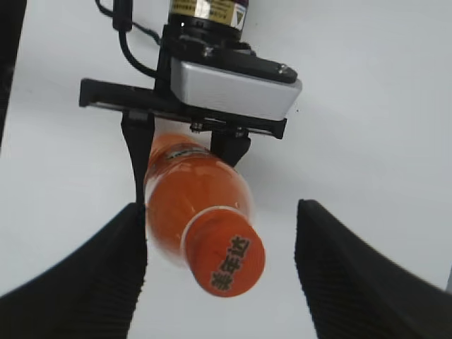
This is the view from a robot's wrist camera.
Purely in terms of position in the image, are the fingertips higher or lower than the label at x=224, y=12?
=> lower
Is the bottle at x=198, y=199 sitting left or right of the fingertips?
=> left
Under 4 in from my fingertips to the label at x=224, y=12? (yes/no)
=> no
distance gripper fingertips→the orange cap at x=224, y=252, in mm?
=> ~16 mm
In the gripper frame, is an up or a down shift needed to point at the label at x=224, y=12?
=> up
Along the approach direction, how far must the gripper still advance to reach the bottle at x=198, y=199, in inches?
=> ~1.5 in
